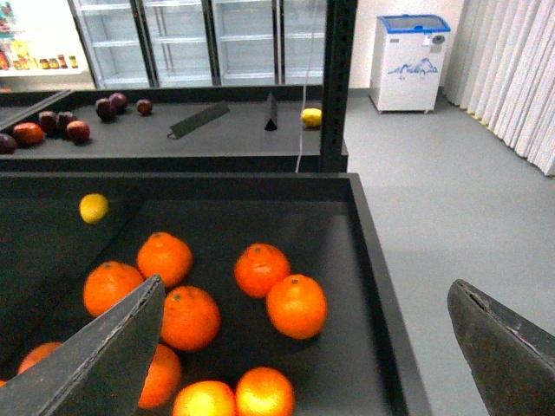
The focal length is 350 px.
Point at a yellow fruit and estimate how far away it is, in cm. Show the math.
Location: (93, 207)
Edges: (82, 217), (103, 196)
Apparent span = sqrt((103 - 82)^2 + (217 - 196)^2) = 30 px
Physical span: about 6.8 cm
Distance = focal length * physical span / apparent span = 350 * 6.8 / 30 = 79.3 cm
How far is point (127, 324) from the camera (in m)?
0.08
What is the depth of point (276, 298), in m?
0.51
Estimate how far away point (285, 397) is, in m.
0.41
